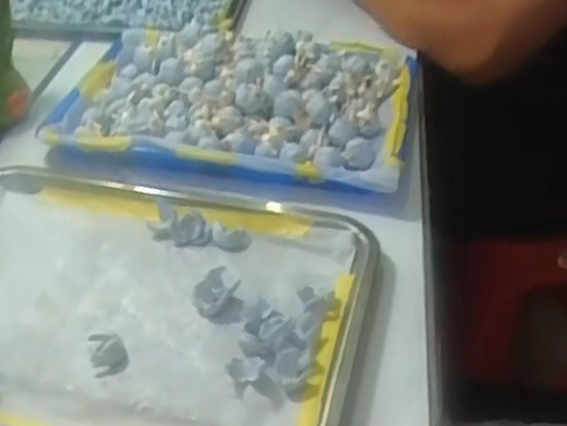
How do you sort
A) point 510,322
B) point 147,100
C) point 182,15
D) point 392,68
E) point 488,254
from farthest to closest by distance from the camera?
1. point 510,322
2. point 488,254
3. point 182,15
4. point 392,68
5. point 147,100

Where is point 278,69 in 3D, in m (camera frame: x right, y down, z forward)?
(-0.005, -0.138, 0.711)

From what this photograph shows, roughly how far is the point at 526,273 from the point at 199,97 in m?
0.670

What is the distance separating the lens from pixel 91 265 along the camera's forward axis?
0.550 m

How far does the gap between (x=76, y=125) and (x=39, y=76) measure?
0.639 feet

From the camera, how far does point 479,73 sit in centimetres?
85.4

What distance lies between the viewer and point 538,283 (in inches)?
46.27

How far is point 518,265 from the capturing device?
113.2 centimetres

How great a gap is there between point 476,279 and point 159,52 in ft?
2.069

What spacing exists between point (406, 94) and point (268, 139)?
0.169 m

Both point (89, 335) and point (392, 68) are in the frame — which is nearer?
point (89, 335)

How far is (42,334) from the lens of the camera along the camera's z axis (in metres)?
0.491

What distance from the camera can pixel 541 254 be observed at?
112.9 centimetres

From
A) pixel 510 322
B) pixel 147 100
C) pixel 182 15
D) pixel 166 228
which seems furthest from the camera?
pixel 510 322

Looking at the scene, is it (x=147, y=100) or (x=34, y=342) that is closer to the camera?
(x=34, y=342)

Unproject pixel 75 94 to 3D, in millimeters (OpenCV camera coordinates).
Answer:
(-199, -114, 690)

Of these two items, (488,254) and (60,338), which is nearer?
(60,338)

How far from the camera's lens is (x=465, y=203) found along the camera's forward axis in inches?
39.56

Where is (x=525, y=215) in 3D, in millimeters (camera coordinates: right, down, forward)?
(345, 4, 1072)

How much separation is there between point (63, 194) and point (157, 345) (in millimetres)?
195

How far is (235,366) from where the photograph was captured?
45.4 centimetres

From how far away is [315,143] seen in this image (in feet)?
2.136

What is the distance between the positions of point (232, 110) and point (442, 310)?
2.094ft
